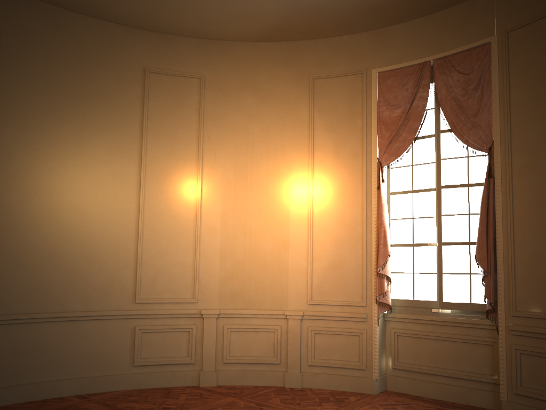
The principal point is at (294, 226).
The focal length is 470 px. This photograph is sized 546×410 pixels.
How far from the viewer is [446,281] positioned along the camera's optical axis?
508 centimetres

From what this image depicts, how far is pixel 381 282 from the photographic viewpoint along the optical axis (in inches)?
209

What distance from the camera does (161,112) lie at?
227 inches

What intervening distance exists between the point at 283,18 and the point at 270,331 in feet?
12.0

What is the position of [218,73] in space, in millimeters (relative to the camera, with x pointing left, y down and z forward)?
(964, -1925, 5959)

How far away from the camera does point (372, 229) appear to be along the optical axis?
548cm

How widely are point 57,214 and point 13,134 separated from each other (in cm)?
92

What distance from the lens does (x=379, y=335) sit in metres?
5.46

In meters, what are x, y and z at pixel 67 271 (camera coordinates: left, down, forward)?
(2.48, 0.49, 5.16)

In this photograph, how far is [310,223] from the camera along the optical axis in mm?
5712

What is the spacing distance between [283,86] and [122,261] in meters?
2.88

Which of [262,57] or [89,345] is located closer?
[89,345]

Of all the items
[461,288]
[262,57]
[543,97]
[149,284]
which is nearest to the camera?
[543,97]

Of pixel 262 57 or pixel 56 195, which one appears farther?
pixel 262 57

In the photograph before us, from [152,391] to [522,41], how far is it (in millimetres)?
5292

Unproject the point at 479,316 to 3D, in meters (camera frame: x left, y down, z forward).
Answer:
(-1.92, 0.93, 4.91)

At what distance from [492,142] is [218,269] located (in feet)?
11.0

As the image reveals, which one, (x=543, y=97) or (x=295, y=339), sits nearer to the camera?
(x=543, y=97)

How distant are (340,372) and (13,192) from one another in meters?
4.04

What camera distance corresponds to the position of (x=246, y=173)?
587cm

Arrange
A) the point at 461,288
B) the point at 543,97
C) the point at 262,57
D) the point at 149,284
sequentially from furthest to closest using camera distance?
1. the point at 262,57
2. the point at 149,284
3. the point at 461,288
4. the point at 543,97

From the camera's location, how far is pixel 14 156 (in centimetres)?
489

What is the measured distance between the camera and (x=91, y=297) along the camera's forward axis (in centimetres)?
527
